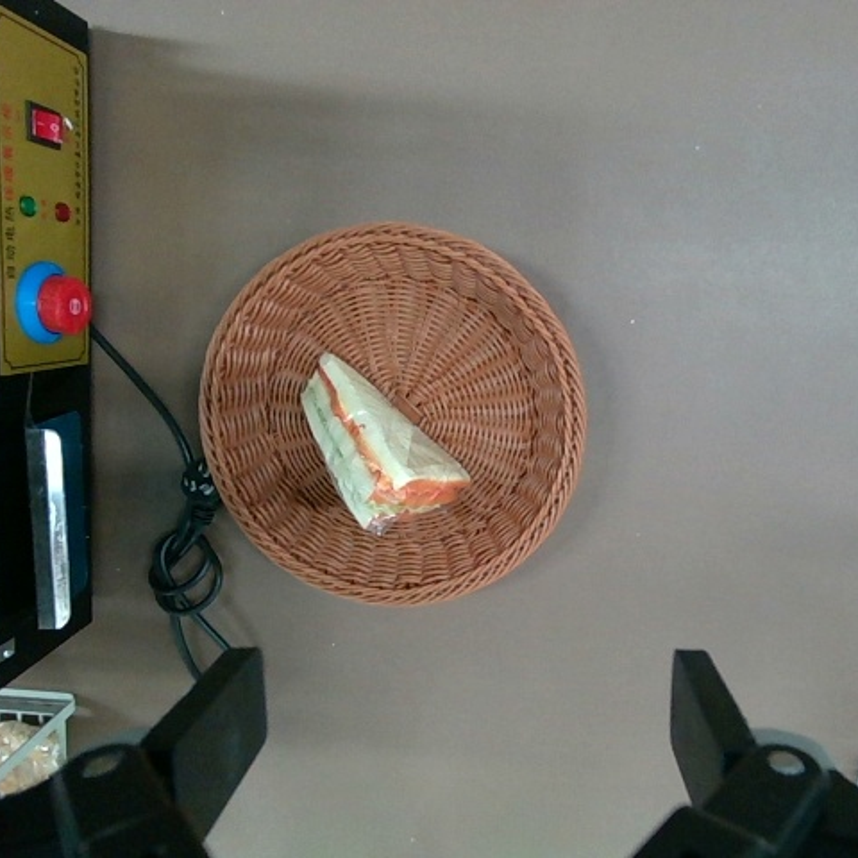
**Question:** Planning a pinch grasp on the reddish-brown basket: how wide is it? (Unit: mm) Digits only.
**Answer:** 291

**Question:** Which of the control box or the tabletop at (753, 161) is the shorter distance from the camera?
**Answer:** control box

